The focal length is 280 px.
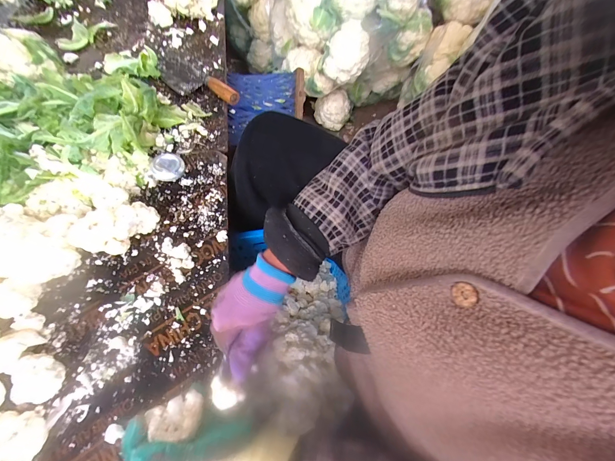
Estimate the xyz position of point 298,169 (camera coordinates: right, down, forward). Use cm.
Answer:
(-1.4, -10.0, 45.1)

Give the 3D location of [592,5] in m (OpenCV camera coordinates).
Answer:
(0.153, -0.121, 0.149)

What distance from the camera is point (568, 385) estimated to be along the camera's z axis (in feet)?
0.467

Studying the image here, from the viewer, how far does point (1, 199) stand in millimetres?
493

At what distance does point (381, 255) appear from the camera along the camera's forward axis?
28.1cm

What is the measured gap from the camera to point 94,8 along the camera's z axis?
0.893m

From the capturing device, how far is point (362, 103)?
45.38 inches

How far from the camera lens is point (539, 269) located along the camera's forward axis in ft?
0.549

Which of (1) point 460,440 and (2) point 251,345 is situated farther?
(2) point 251,345

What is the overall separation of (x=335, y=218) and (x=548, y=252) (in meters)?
0.226

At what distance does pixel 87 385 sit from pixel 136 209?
0.928ft

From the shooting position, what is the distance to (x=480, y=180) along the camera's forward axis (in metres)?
0.186

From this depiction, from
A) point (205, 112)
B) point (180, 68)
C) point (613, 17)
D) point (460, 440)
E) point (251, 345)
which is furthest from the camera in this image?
point (180, 68)

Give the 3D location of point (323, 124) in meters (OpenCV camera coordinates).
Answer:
(0.066, -0.426, 1.113)

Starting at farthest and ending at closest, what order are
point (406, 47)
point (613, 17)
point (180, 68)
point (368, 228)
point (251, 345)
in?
point (406, 47)
point (180, 68)
point (368, 228)
point (251, 345)
point (613, 17)

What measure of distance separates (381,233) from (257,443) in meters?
0.267

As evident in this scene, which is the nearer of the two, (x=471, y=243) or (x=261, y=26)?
(x=471, y=243)

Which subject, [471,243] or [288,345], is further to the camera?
[288,345]

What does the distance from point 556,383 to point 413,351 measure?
8.7cm

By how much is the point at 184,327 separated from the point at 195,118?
476 millimetres

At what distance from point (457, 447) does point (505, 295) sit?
4.82 inches

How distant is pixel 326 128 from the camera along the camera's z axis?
1.120m

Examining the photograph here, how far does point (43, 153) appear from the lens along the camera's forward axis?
528 mm
